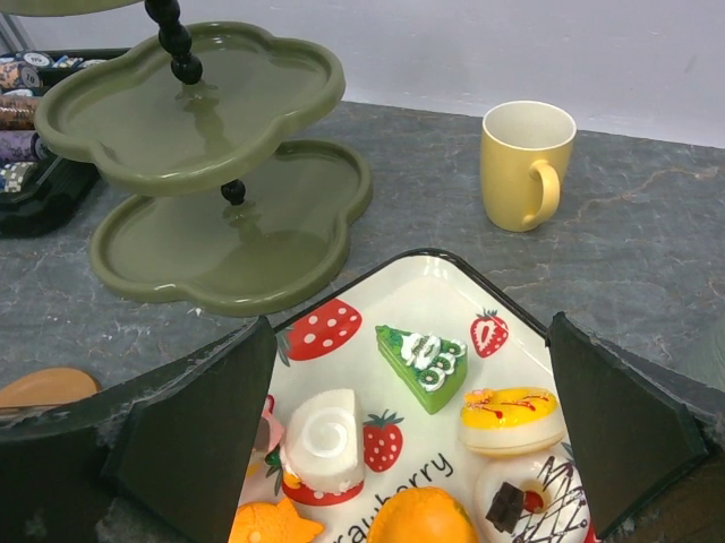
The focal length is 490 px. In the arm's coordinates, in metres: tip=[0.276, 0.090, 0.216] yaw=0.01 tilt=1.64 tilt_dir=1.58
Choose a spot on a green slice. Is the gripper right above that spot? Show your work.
Green slice: at (433, 370)
Where the gripper would land: (421, 514)
Error right in the image ≈ 0.008 m
Error up in the image ≈ 0.087 m
Image right, in the arm's axes = (cos(yaw), sin(yaw)) = (cos(0.01), sin(0.01)) = (1.000, 0.010)
Image up, in the arm's axes = (-sin(yaw), cos(yaw)) = (-0.010, 1.000)
Move = error right · image right + error up · image up = 0.008 · (1.000, 0.010) + 0.087 · (-0.010, 1.000) = (0.007, 0.087) m
New position = tip + move = (0.276, 0.090) + (0.007, 0.087) = (0.283, 0.177) m
Length of the move = √(0.007² + 0.087²) = 0.087 m
Lined up (within 0.02 m)? 0.087 ≥ 0.02, so no
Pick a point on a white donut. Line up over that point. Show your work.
White donut: at (539, 472)
Where the gripper would land: (421, 514)
Error right in the image ≈ 0.070 m
Error up in the image ≈ 0.022 m
Image right, in the arm's axes = (cos(yaw), sin(yaw)) = (cos(0.01), sin(0.01)) = (1.000, 0.010)
Image up, in the arm's axes = (-sin(yaw), cos(yaw)) = (-0.010, 1.000)
Move = error right · image right + error up · image up = 0.070 · (1.000, 0.010) + 0.022 · (-0.010, 1.000) = (0.070, 0.023) m
New position = tip + move = (0.276, 0.090) + (0.070, 0.023) = (0.346, 0.113) m
Length of the move = √(0.070² + 0.023²) = 0.074 m
Already lined up (within 0.02 m)? 0.074 ≥ 0.02, so no
